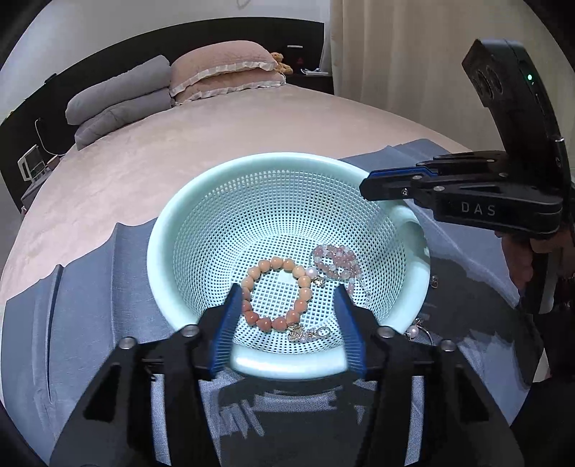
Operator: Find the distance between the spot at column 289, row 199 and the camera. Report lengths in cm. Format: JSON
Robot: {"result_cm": 24.2}
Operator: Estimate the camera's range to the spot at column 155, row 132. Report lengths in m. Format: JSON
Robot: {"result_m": 0.588}
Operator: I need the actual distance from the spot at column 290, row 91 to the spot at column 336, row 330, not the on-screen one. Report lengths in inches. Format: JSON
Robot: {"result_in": 43.3}
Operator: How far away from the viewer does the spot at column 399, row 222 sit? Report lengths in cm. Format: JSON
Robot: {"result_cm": 16.9}
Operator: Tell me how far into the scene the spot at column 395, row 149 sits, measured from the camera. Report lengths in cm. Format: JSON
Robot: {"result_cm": 41.1}
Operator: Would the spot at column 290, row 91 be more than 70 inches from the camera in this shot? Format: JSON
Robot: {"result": false}
